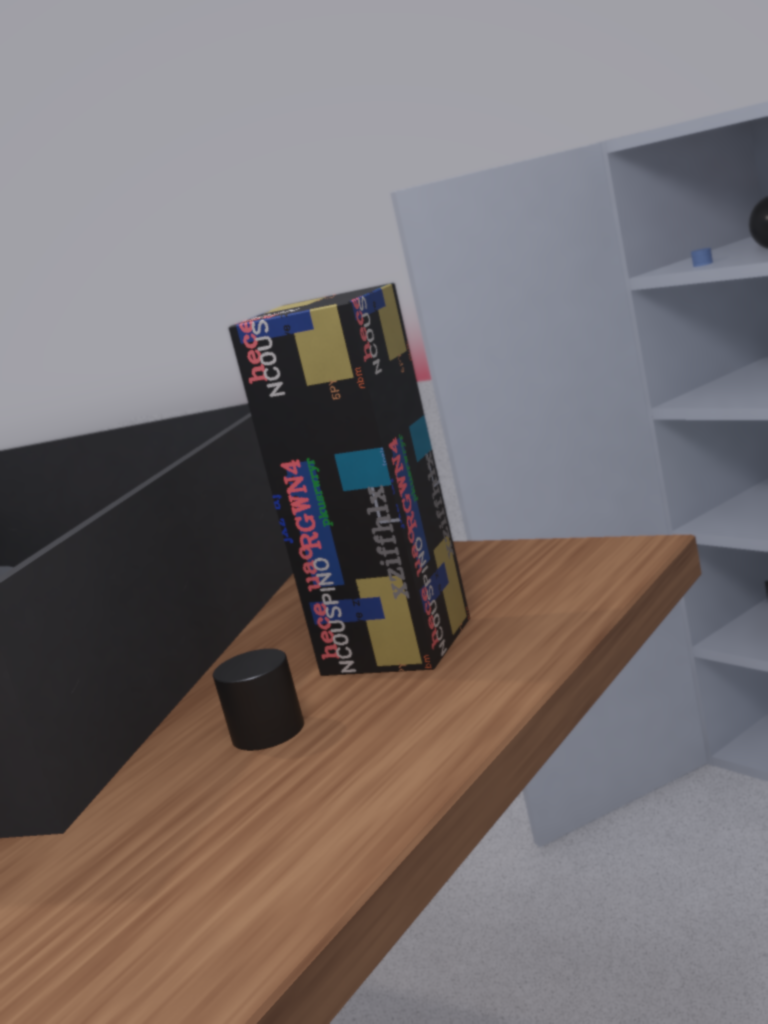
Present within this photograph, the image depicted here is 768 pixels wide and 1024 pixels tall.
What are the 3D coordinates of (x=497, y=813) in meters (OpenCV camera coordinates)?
(0.050, 0.134, 0.511)

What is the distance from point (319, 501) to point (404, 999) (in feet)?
3.128

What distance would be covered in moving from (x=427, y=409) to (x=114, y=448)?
13.377 feet

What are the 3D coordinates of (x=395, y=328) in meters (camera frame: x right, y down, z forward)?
(0.006, -0.098, 0.615)

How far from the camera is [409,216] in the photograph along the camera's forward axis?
1.373 m

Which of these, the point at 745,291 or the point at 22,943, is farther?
the point at 745,291

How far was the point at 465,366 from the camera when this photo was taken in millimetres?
1434

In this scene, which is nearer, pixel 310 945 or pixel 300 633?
pixel 310 945

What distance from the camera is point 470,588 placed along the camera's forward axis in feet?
2.374

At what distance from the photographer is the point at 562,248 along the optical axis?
1468mm

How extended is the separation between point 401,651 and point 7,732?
206 mm

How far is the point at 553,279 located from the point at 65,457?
30.12 inches

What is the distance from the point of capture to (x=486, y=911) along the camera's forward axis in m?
1.484

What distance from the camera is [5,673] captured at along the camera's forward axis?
1.678 feet

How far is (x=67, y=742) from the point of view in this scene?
546 mm

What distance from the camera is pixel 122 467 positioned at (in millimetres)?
914

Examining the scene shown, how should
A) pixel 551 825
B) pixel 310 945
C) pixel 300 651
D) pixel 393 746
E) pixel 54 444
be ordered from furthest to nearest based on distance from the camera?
pixel 551 825 → pixel 54 444 → pixel 300 651 → pixel 393 746 → pixel 310 945
